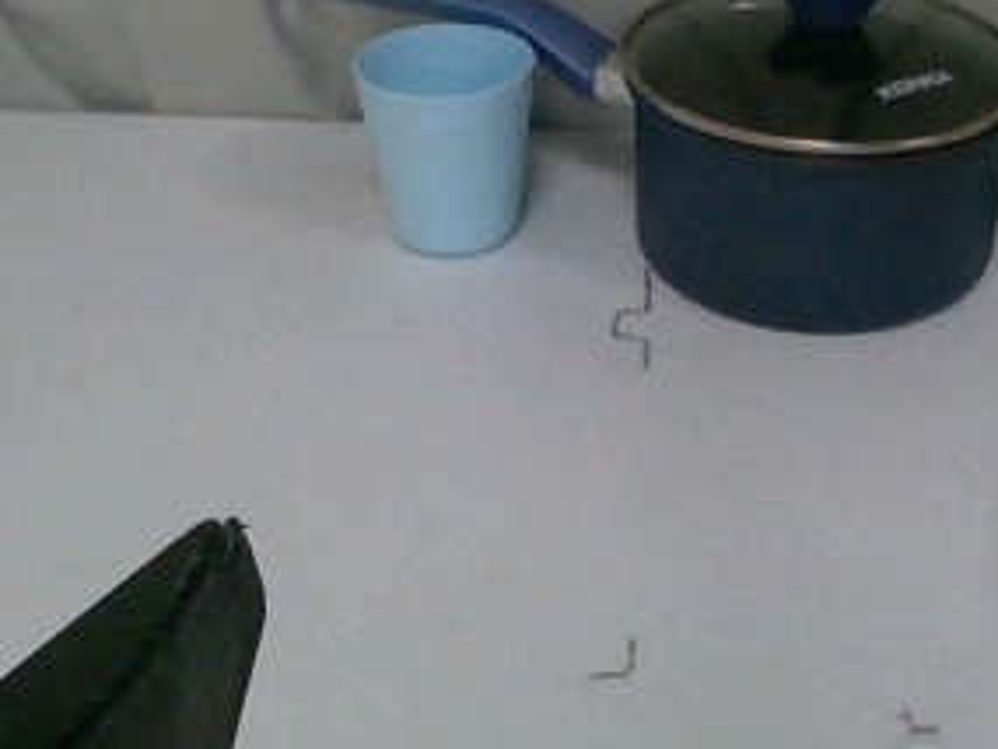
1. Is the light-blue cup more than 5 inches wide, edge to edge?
no
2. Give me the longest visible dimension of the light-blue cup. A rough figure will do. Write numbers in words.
four inches
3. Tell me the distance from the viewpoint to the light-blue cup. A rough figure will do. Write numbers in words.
twenty-five inches
